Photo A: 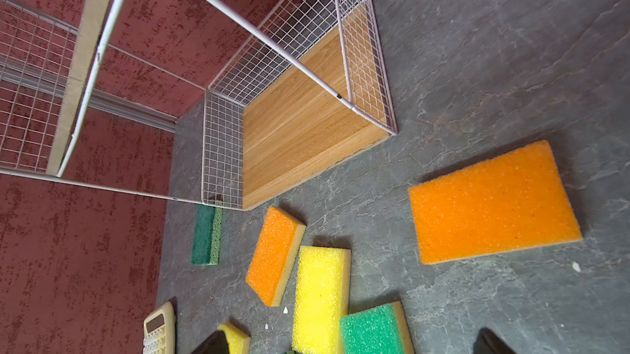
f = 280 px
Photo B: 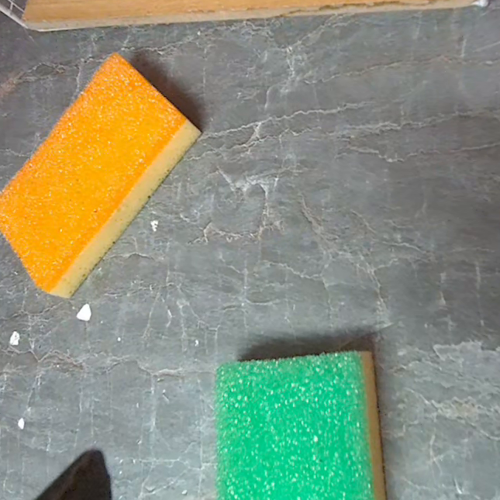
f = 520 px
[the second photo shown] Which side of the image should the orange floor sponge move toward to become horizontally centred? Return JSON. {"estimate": "right"}
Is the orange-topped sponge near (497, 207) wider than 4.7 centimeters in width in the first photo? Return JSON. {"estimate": true}
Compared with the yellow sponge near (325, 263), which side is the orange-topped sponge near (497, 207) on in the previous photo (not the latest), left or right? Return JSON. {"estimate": "right"}
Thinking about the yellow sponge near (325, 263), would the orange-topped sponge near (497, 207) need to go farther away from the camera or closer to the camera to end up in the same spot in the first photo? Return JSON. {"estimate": "farther"}
